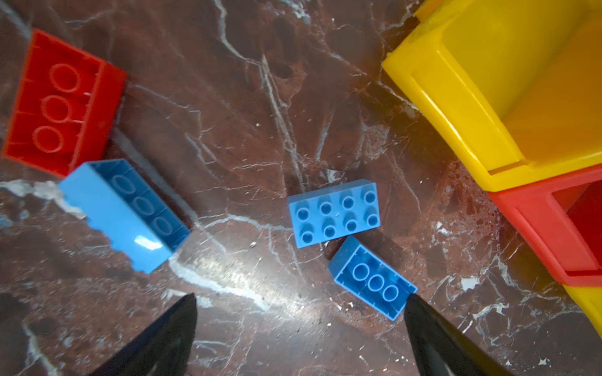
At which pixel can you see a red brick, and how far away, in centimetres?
(62, 104), 11.4 centimetres

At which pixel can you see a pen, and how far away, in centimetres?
not found

